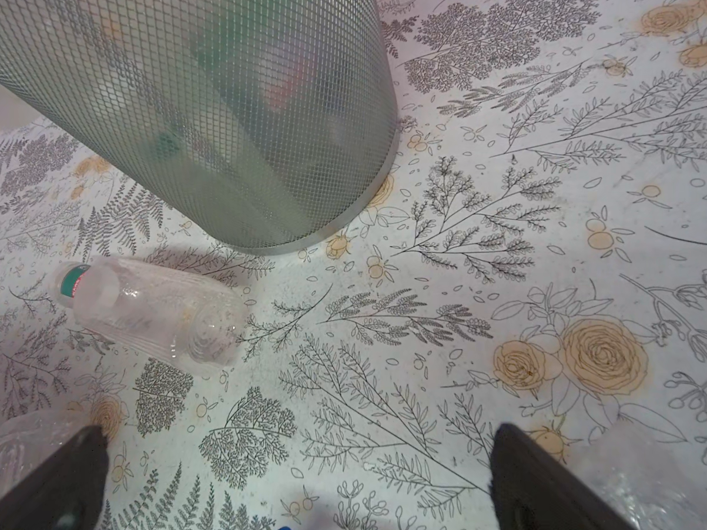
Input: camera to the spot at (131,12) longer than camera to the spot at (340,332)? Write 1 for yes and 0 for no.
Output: 0
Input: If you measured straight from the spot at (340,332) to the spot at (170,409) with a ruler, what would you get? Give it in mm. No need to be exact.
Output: 151
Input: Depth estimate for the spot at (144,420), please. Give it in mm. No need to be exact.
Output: 312
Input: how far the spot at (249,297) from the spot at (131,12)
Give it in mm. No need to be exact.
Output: 226
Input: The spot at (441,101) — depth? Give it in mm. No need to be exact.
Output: 347
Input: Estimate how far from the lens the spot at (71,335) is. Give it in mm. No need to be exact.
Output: 372
